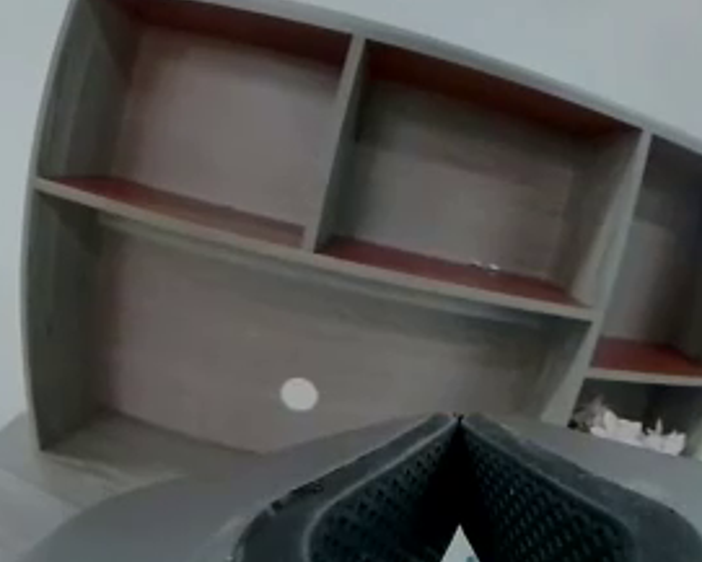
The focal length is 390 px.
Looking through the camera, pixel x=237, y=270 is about 51 centimetres away.
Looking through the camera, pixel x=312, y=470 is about 9 centimetres away.
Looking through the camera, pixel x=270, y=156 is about 47 centimetres away.
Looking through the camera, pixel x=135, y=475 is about 48 centimetres away.
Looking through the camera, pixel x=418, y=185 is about 47 centimetres away.
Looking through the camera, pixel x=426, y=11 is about 41 centimetres away.
